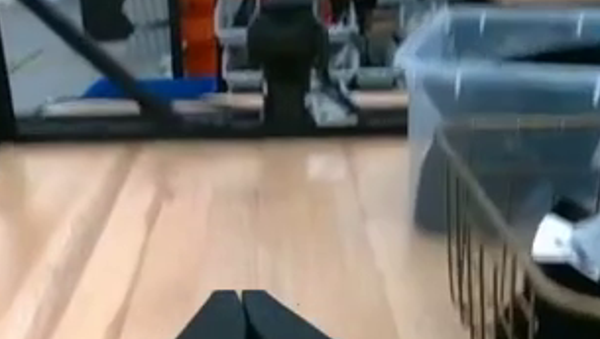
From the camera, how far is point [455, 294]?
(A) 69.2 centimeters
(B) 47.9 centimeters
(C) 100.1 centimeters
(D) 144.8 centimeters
B
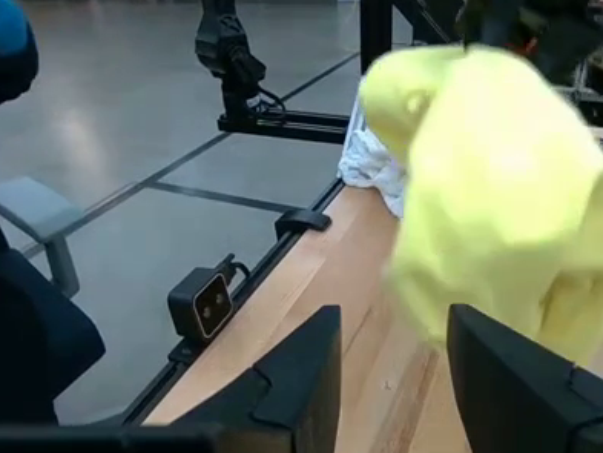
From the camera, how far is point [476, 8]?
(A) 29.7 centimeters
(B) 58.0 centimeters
A
